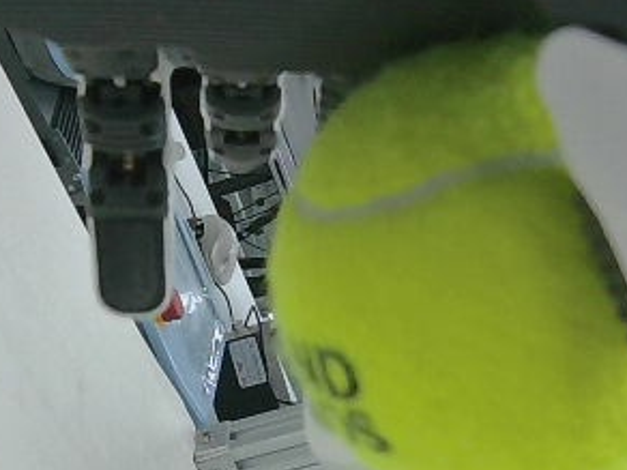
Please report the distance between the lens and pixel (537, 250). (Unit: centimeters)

Along the camera's viewing axis, pixel (537, 250) is 9.6 cm out.

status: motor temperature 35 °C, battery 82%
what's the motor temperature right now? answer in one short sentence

the motor temperature is 35 °c.

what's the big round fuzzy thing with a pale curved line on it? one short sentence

it's a tennis ball.

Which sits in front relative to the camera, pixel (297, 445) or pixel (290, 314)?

In this photo, of pixel (297, 445) and pixel (290, 314), the one closer to the camera is pixel (290, 314).

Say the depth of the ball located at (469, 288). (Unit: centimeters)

The camera sees the ball located at (469, 288) at a depth of 9.8 cm.

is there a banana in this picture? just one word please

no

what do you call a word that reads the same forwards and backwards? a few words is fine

a palindrome

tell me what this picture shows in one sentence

a close-up of a fuzzy yellow-green tennis ball next to dark robot fingers, with a white surface and some cables and equipment in the background.

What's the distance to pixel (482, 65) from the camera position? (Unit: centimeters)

The scene depth at pixel (482, 65) is 9.8 cm.

